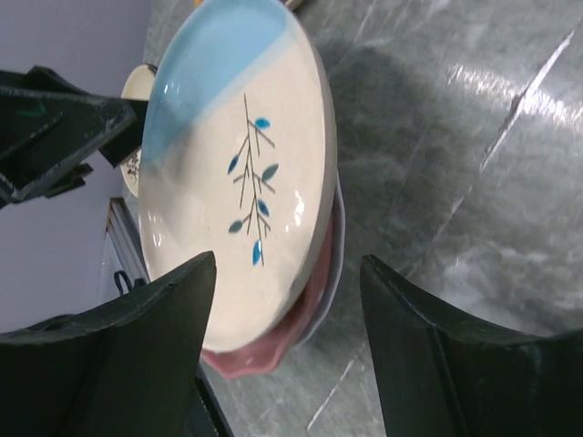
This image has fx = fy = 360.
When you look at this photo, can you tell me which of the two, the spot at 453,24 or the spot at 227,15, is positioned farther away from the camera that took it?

the spot at 227,15

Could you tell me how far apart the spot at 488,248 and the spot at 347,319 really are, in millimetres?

102 mm

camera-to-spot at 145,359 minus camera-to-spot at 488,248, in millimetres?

-81 mm

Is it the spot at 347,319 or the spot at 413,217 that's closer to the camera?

the spot at 413,217

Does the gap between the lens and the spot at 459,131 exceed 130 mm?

yes

